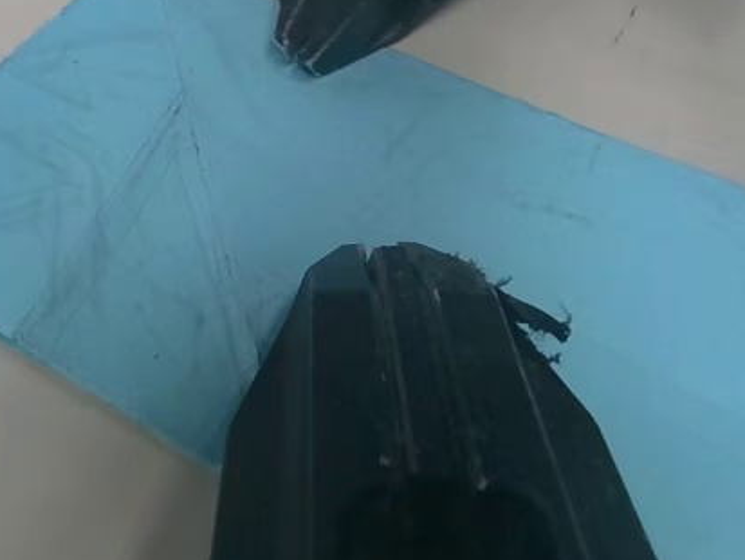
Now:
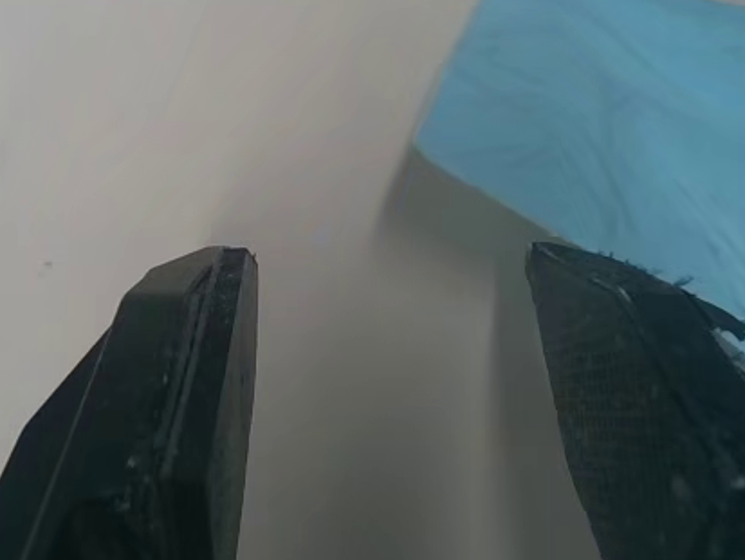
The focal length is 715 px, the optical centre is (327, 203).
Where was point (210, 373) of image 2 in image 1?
on the gripper
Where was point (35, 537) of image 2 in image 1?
on the gripper
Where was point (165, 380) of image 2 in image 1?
on the gripper
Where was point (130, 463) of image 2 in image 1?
on the gripper
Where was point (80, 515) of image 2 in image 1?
on the gripper
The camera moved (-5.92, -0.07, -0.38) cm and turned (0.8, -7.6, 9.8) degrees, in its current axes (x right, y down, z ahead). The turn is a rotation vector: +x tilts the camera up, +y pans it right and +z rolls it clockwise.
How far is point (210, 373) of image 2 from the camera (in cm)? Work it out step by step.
In image 1: it moves with the camera, so can't triangulate
Depth ≈ 6.6 cm
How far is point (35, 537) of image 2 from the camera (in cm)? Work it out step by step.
In image 1: it moves with the camera, so can't triangulate
Depth ≈ 5.4 cm
